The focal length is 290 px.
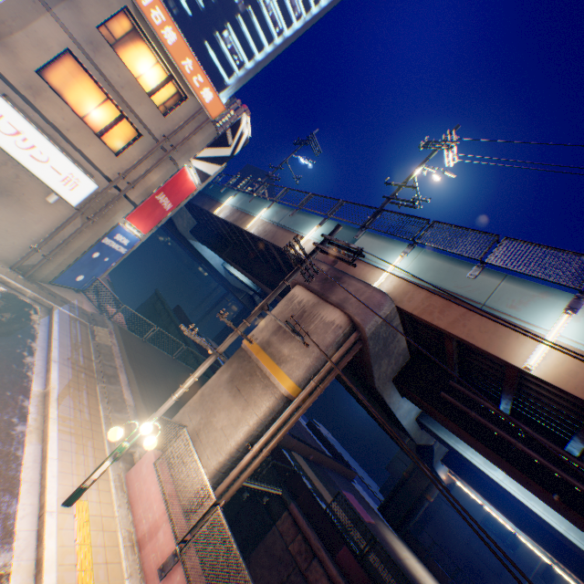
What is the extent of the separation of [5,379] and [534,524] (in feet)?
94.9

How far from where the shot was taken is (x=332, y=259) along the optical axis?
12.9 m

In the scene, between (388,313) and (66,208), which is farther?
(66,208)

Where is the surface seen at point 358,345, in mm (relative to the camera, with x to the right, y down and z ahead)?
(2289, 1847, 10102)

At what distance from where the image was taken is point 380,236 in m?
12.3

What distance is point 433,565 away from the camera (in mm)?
27188

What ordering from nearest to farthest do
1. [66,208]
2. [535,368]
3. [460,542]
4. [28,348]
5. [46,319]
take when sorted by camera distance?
1. [535,368]
2. [28,348]
3. [46,319]
4. [66,208]
5. [460,542]

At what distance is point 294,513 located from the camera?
15.0 metres

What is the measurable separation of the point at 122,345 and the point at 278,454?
10.9 meters

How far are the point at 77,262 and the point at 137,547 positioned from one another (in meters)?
13.2

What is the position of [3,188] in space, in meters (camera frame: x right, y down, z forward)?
(-11.87, -4.26, 12.00)

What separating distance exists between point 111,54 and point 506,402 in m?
19.9

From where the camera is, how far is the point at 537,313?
7820 millimetres

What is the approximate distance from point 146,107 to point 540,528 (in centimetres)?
3329

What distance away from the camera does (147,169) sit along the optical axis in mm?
14633

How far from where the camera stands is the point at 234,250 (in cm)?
2420

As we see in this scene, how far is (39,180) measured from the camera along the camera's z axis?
12.4m

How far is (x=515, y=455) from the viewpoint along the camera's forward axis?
29.4 feet

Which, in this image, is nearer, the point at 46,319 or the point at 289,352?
the point at 289,352

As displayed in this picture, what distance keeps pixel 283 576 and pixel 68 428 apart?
41.7ft

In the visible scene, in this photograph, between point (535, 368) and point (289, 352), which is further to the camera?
point (289, 352)

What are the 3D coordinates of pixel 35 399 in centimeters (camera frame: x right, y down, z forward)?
(-731, 305, 830)

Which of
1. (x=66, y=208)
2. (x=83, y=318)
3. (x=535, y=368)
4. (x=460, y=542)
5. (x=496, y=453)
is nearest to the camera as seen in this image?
(x=535, y=368)
